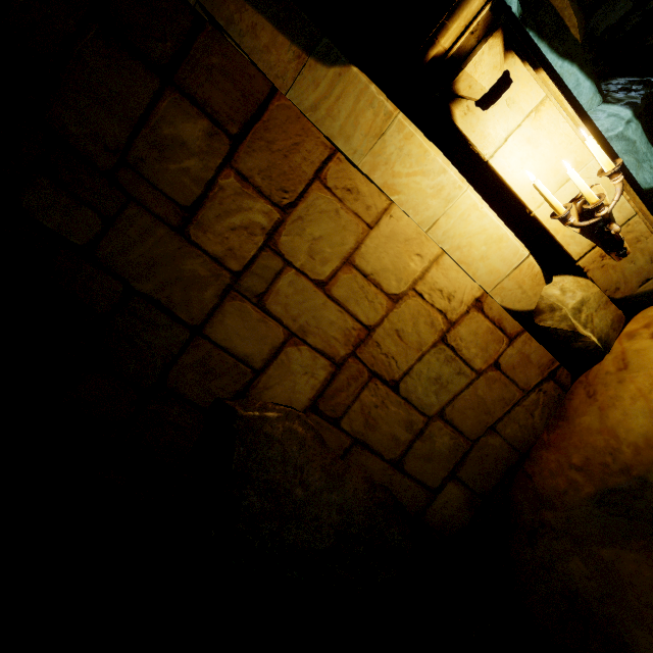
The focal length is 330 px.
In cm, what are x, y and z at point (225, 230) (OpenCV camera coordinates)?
(-71, -68, 231)

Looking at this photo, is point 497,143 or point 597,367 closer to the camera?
point 497,143

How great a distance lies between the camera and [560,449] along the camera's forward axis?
112 inches

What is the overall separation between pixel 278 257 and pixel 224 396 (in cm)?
113

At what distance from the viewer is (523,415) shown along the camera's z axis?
9.84 ft

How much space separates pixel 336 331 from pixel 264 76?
1762 millimetres

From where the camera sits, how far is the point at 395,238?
95.0 inches

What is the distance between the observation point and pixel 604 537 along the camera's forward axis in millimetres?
2605

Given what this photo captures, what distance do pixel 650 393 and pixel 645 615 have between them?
1.56 metres

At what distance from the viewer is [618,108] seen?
3.21 m

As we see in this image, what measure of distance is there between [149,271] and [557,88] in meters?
3.01

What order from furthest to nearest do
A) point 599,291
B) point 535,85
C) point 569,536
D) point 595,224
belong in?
point 569,536, point 599,291, point 595,224, point 535,85

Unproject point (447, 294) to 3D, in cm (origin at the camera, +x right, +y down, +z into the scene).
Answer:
(96, -25, 258)

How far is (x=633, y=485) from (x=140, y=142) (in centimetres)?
419

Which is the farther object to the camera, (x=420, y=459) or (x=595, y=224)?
(x=420, y=459)

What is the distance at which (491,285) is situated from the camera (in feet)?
8.44

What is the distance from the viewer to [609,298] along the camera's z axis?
102 inches

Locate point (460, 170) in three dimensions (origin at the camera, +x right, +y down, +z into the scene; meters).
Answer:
(0.94, -1.09, 2.28)

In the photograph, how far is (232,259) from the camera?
7.76 ft

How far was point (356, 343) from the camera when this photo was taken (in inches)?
104

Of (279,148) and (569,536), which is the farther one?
(569,536)

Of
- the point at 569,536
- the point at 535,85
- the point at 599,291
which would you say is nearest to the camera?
the point at 535,85

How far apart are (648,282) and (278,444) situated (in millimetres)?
3137
